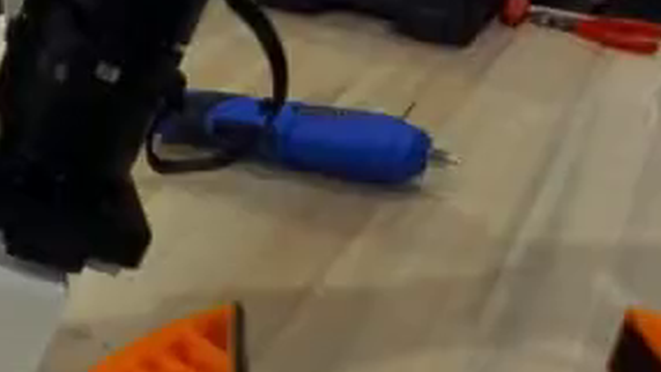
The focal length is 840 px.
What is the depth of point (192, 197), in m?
0.563
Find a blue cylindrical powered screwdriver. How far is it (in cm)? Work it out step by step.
Pixel: (357, 144)
Edge pixels: (294, 168), (303, 104)
Size in pixels = √((303 − 294)² + (168 − 104)²) = 65 px
Physical size ≈ 4.4 cm
Distance = focal length × physical size / size in pixels = 840 × 4.4 / 65 = 56.9 cm
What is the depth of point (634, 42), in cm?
79.9
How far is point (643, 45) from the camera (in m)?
0.798
